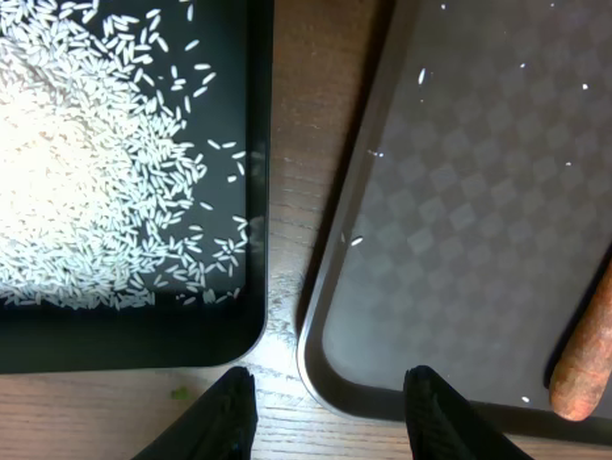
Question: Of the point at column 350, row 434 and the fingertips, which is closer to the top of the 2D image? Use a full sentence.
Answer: The fingertips are closer to the top edge than the point at column 350, row 434.

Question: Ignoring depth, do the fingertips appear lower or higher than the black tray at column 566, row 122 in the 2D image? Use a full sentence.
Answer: The fingertips are lower in the 2D image.

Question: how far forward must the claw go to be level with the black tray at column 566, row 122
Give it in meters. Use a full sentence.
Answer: Depth-wise, along the approach, the black tray at column 566, row 122 lies in front of the fingers by 0.153 meters.

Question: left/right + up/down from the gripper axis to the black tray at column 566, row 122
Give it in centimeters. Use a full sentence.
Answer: The gripper should go 12.6 centimeters to the right and 2.9 centimeters up.

